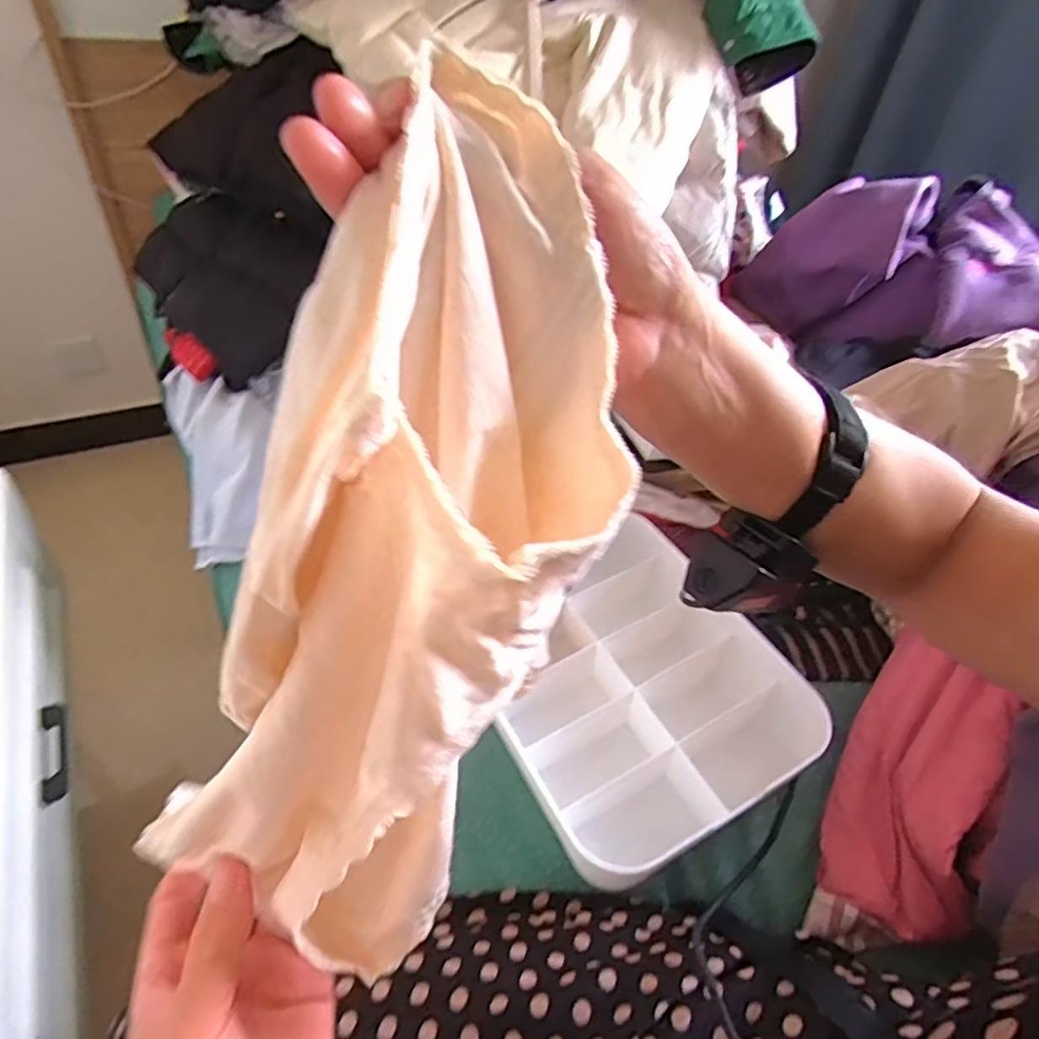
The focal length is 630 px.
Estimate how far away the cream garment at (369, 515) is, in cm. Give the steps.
Endpoints: (570, 147), (256, 900)
Physical size ~ 25.5 cm
Apparent size = sqrt((570 - 256)**2 + (900 - 147)**2) = 816 px
Depth = focal length * physical size / apparent size = 630 * 25.5 / 816 = 19.7 cm
